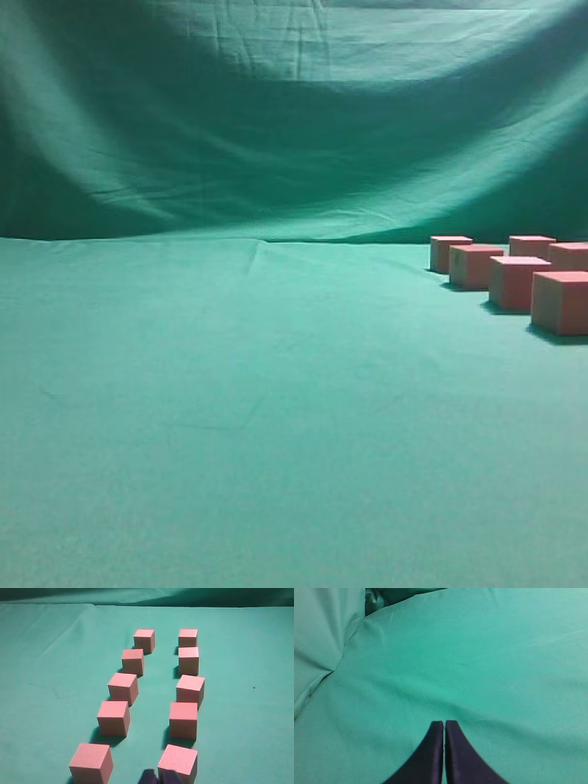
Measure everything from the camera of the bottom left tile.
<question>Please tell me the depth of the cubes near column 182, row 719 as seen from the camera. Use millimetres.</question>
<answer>Approximately 298 mm.</answer>
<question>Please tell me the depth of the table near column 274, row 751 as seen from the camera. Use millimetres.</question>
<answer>Approximately 294 mm.</answer>
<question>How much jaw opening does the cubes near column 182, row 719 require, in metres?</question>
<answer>Approximately 0.03 m.</answer>
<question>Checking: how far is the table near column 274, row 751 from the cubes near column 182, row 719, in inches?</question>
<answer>Approximately 4 in.</answer>
